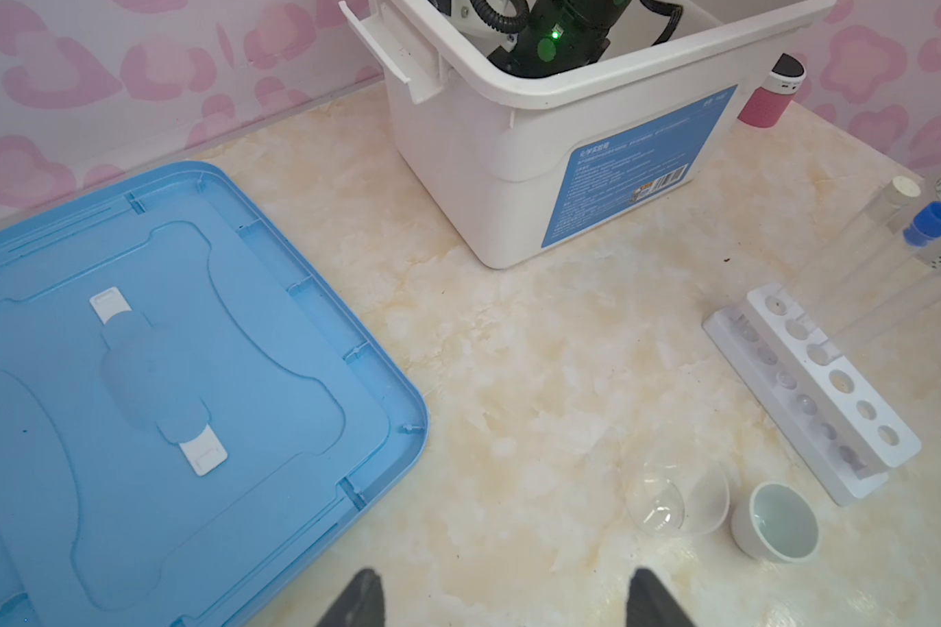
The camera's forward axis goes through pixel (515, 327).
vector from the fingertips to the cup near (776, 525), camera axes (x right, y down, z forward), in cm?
[17.9, 6.7, 20.3]
